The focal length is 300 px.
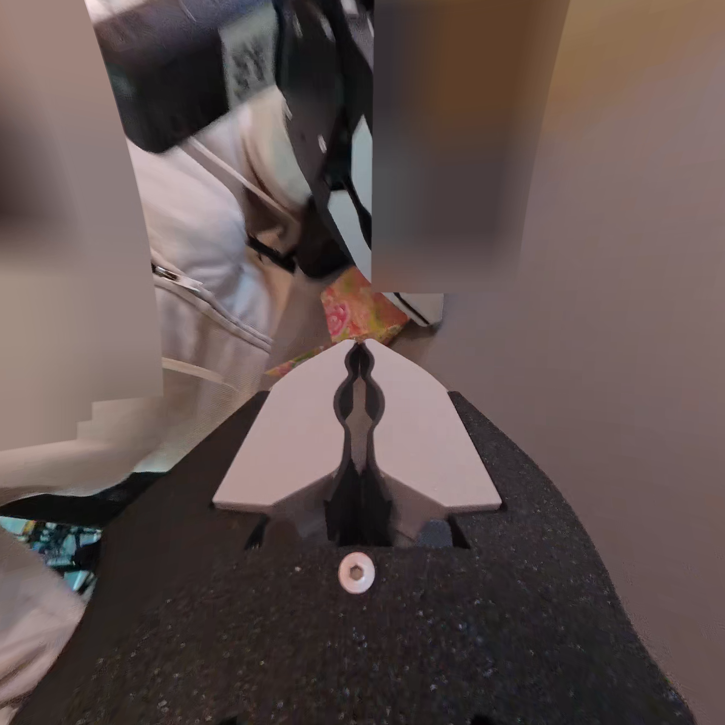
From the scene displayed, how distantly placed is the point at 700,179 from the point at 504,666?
5.87 inches

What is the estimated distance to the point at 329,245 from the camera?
252 millimetres

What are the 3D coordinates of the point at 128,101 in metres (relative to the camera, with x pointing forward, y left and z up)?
(0.112, 0.086, 0.096)

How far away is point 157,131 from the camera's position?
5.01 inches

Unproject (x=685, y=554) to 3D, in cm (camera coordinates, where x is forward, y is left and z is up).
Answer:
(7.7, -8.2, -4.9)

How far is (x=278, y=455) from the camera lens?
2.94 inches

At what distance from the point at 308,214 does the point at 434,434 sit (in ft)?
0.941

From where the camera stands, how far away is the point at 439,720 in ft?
0.121

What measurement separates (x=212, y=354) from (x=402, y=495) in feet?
0.799

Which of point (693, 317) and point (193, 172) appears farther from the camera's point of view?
point (193, 172)

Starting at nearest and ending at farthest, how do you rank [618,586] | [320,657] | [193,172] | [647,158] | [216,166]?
[320,657]
[618,586]
[647,158]
[193,172]
[216,166]

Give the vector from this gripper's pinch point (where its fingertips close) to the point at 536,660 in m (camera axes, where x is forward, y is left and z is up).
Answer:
(-0.103, -0.025, -0.049)

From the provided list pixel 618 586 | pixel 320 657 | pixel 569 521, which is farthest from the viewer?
pixel 618 586

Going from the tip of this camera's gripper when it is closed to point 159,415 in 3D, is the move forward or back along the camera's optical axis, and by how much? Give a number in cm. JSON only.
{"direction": "forward", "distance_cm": 8.3}

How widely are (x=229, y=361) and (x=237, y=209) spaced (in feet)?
0.489

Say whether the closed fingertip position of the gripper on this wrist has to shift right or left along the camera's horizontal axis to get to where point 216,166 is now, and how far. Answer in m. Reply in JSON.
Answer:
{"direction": "left", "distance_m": 0.141}

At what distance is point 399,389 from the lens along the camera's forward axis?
9.8 cm

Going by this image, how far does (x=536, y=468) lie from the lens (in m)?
0.073

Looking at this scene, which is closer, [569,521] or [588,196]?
[569,521]

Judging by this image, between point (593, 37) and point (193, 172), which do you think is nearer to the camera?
point (593, 37)

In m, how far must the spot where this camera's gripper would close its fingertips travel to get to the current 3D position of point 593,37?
0.190

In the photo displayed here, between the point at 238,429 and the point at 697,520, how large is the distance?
0.396 ft

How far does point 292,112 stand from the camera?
0.162 meters

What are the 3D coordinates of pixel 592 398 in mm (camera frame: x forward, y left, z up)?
(102, -77, -12)

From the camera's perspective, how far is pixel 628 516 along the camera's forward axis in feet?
0.284

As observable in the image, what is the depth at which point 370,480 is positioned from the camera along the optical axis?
0.518ft
